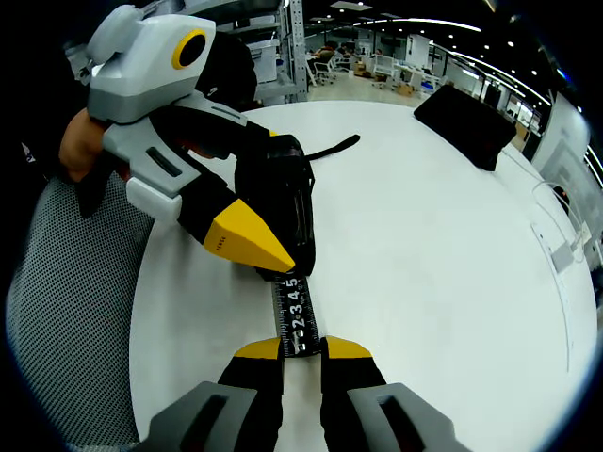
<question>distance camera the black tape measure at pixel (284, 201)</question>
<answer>11.5 centimetres</answer>
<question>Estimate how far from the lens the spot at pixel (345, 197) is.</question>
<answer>19.8 centimetres</answer>
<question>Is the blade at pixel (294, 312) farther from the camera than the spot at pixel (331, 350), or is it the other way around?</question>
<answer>the blade at pixel (294, 312)</answer>
